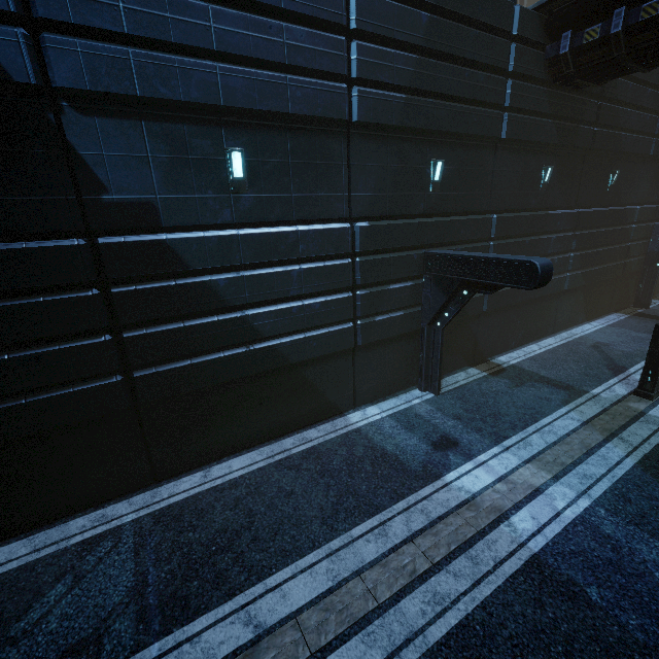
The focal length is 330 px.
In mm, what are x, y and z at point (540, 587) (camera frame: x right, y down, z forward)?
(3570, 4373, 5586)

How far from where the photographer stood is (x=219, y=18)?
248 inches

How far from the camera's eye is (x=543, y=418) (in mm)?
10047

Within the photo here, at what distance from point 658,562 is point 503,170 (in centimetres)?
1139

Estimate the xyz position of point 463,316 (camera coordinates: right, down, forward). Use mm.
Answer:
(5028, -482, 12328)

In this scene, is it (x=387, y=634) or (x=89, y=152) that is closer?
(x=387, y=634)

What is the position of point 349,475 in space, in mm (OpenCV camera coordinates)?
(500, 3631, 8211)

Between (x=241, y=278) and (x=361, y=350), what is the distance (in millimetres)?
4550

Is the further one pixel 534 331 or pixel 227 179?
pixel 534 331

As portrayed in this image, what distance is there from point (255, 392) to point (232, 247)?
389cm

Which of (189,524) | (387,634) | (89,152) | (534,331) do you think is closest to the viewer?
(387,634)

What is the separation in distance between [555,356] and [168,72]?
16157 mm

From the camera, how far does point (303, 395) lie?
32.2 feet

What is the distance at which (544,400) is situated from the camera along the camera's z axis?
434 inches

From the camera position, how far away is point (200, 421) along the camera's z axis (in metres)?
8.39

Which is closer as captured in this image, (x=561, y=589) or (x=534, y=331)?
(x=561, y=589)

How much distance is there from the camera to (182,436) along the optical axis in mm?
8258

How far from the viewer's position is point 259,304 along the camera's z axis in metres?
8.40

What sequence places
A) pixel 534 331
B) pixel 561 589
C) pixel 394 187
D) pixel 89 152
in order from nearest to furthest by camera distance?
pixel 561 589, pixel 89 152, pixel 394 187, pixel 534 331

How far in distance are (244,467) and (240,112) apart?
8377 mm

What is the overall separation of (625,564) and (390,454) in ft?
15.6

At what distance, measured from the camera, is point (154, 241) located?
6.70 m

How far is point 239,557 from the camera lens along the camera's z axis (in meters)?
6.33
